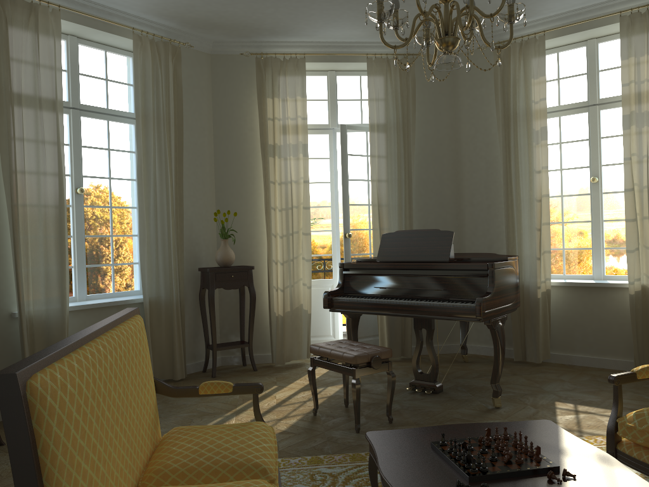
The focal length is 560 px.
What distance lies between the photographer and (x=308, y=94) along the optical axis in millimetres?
6725

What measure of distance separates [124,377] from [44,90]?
3.57 m

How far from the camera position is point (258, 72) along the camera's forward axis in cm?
618

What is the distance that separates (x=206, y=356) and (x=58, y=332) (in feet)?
5.56

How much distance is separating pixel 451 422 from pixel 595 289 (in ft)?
8.22

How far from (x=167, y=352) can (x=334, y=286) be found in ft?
6.95

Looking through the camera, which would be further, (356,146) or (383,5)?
(356,146)

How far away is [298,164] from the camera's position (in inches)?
246

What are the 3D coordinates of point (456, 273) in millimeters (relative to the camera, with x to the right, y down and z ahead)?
(1057, 241, 4496)

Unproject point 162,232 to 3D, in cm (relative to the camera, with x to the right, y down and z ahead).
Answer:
(-160, -11, 555)

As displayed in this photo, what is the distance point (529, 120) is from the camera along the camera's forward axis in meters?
5.87

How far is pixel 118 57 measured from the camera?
5757 millimetres

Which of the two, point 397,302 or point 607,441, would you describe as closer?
point 607,441

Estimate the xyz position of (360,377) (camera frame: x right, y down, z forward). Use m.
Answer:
(0.34, 1.27, 5.31)

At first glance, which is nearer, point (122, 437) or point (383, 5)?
point (122, 437)

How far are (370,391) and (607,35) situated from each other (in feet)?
14.4

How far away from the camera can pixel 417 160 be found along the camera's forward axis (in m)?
6.54

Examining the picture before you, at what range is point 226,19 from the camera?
562cm

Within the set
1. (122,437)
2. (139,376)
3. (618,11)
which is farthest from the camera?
(618,11)

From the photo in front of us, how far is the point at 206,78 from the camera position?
20.5 feet

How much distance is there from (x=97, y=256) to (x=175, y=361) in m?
1.30

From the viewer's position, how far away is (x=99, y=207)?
5.56 metres

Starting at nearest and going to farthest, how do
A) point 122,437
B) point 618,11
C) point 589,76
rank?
point 122,437
point 618,11
point 589,76
